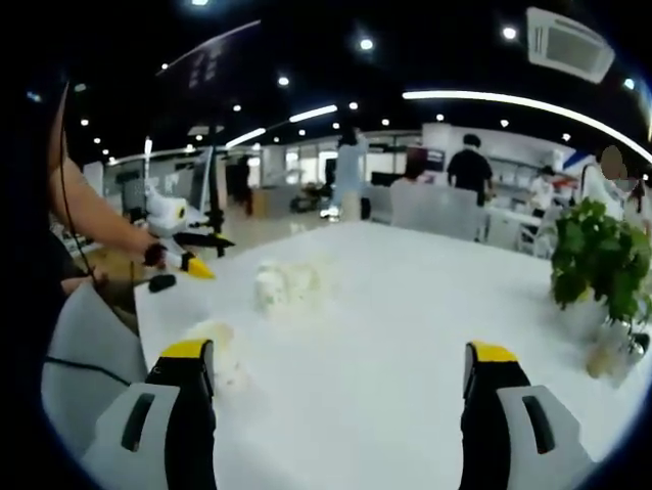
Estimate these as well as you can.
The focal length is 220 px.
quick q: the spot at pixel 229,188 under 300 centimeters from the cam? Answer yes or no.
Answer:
no
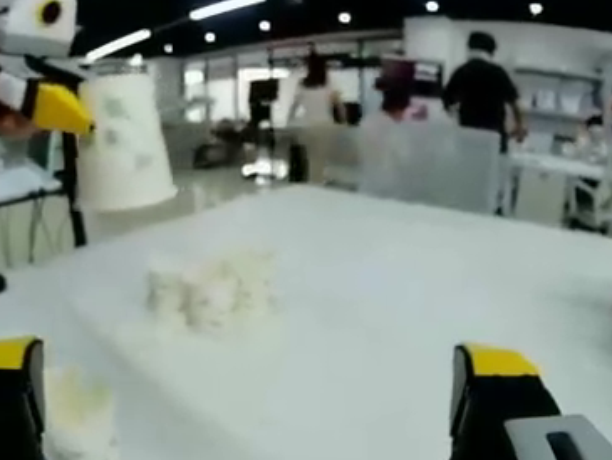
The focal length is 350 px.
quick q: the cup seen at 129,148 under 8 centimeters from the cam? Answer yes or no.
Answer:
no
